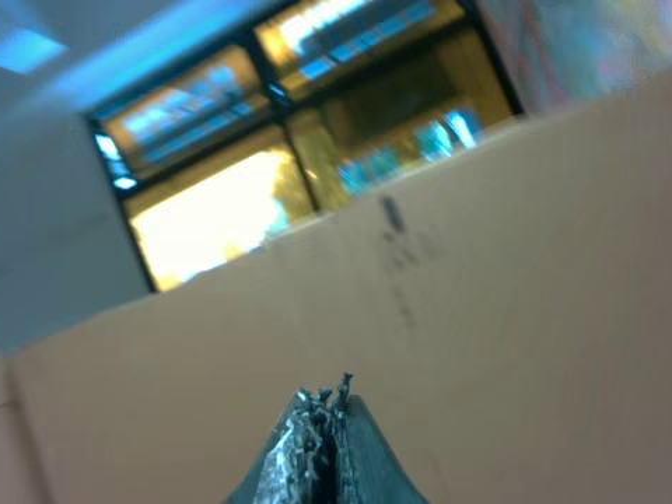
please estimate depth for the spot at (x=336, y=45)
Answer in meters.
About 2.50 m.

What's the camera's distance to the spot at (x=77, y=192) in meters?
About 2.79 m.

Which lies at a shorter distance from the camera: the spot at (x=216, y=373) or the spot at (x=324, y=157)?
The spot at (x=216, y=373).

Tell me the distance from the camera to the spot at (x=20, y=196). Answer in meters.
About 2.88 m.

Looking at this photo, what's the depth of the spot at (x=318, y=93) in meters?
About 2.55 m.

